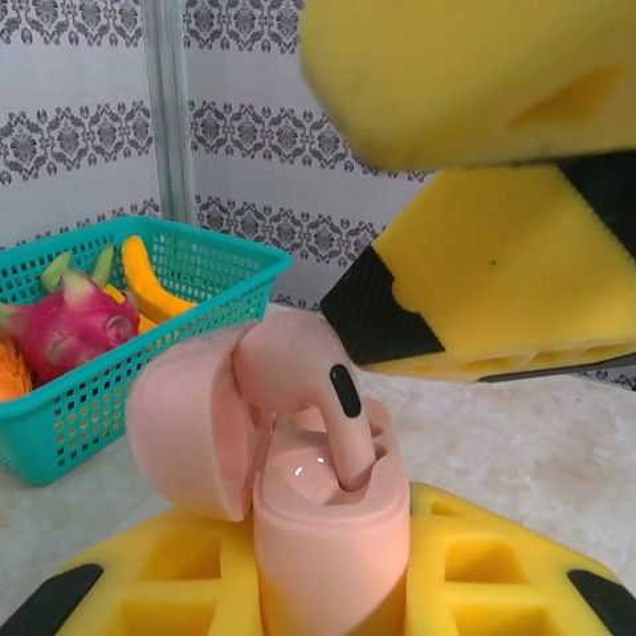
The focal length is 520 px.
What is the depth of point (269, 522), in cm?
6.1
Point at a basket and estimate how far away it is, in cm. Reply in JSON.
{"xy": [40, 433], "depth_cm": 36.3}
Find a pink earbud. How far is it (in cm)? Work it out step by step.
Position in the image: (290, 361)
Opposite edges: (250, 328), (371, 438)
Size in the image = √((371 − 250)² + (438 − 328)²) = 164 px
True size ≈ 2.3 cm
Depth = focal length × true size / size in the image = 520 × 2.3 / 164 = 7.3 cm
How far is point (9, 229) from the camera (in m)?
0.56
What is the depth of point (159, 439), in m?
0.06
